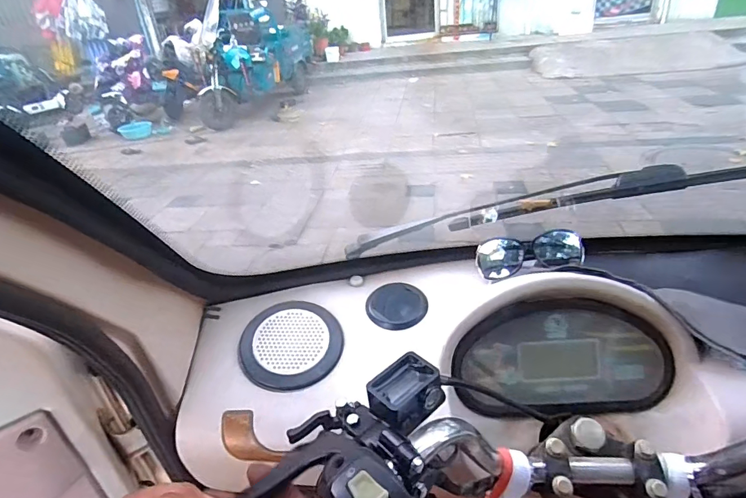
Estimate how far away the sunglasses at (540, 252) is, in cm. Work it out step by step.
Opposite edges: (476, 264), (583, 243)
Actual span ≈ 15.1 cm
Apparent span = √((583 − 476)² + (264 − 243)²) = 109 px
Focal length ≈ 430 px
Depth = focal length × actual span ÷ apparent span = 430 × 15.1 ÷ 109 = 59.6 cm
